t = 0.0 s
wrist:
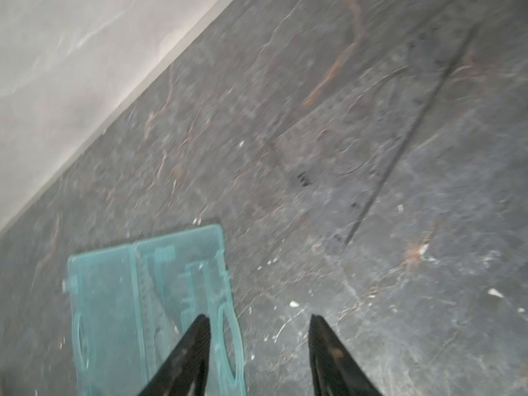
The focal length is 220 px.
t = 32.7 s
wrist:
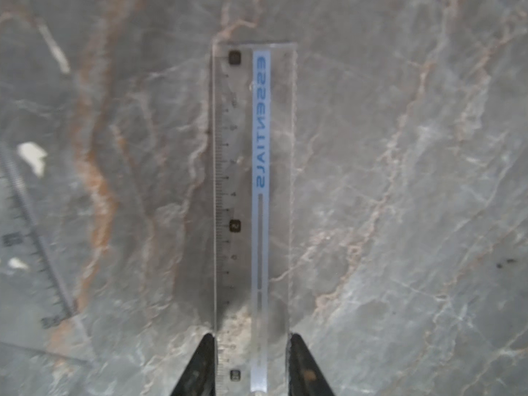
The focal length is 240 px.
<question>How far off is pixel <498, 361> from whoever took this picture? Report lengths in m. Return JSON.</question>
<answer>{"estimate_m": 0.121}</answer>
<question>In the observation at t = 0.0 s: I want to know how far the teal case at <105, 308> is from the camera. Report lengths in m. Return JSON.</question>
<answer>{"estimate_m": 0.345}</answer>
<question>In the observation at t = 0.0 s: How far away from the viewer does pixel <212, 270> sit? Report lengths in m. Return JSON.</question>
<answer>{"estimate_m": 0.272}</answer>
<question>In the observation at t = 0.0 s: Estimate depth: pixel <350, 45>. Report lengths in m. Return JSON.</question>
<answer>{"estimate_m": 0.226}</answer>
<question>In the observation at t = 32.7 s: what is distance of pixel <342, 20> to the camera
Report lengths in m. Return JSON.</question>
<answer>{"estimate_m": 0.084}</answer>
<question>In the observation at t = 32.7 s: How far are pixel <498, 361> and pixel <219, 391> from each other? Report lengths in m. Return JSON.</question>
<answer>{"estimate_m": 0.137}</answer>
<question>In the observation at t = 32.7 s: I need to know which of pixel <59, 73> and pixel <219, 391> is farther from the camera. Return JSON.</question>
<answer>{"estimate": "pixel <219, 391>"}</answer>
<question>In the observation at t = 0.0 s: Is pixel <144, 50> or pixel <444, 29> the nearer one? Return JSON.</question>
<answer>{"estimate": "pixel <444, 29>"}</answer>
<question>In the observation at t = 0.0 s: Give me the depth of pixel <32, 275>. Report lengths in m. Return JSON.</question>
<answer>{"estimate_m": 0.432}</answer>
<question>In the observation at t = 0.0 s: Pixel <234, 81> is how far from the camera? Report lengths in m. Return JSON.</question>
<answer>{"estimate_m": 0.277}</answer>
